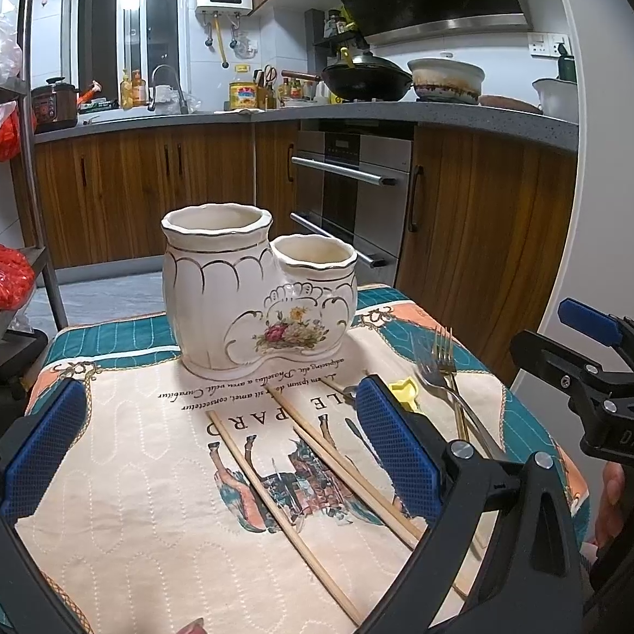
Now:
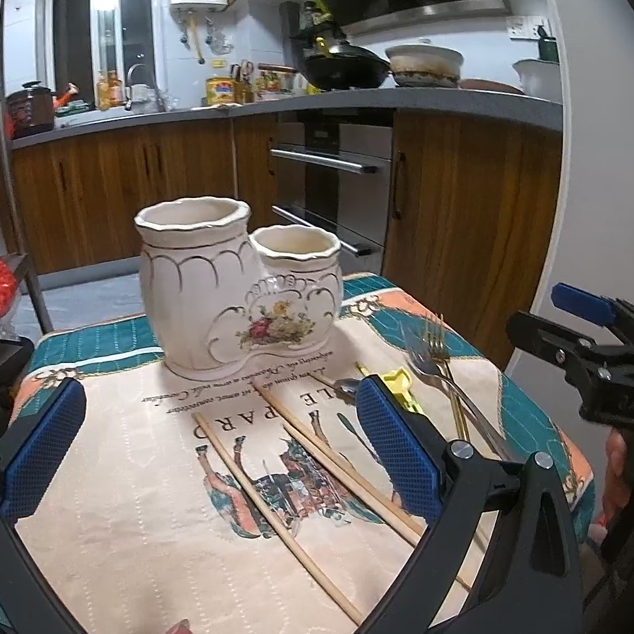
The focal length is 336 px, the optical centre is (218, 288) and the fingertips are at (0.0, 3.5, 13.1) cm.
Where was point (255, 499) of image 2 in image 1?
[263, 495]
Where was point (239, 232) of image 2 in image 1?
[260, 240]
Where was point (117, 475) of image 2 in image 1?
[130, 466]
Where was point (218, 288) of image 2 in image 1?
[238, 292]
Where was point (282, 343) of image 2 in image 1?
[295, 348]
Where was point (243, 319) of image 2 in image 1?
[260, 323]
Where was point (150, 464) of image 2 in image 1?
[163, 457]
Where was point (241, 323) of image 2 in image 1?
[258, 327]
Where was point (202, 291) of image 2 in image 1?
[223, 295]
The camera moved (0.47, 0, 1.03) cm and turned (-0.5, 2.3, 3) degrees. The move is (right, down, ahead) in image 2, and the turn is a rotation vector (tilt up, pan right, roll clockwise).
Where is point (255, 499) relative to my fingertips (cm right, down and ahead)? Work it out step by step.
Match in image 1: (263, 495)
Lens distortion: too large to triangulate
Depth ≈ 16.8 cm
Right of the camera ≈ 2.2 cm
Down from the camera ≈ 12.4 cm
From the fingertips = (right, down, depth) − fingertips = (2.2, 12.4, 16.8) − (0.0, 3.5, 13.1) = (2.2, 8.9, 3.7) cm
Between the fingers? no
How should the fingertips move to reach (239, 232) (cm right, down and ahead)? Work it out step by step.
Match in image 1: (260, 240)
Lens distortion: small
With the camera's turn undone = (260, 240) rotated by (0.5, -2.3, -3) degrees = (244, 235)
Shift in x = 244 − 239 = 5 px, too small to triangulate
Depth ≈ 22.7 cm
Right of the camera = (x − centre x) × depth ÷ focal length = (239 − 218) × 22.7 ÷ 336 = 1.4 cm
Down from the camera = (y − centre y) × depth ÷ focal length = (232 − 288) × 22.7 ÷ 336 = -3.8 cm
From the fingertips = (right, down, depth) − fingertips = (1.4, -3.8, 22.7) − (0.0, 3.5, 13.1) = (1.4, -7.3, 9.6) cm
Between the fingers? no
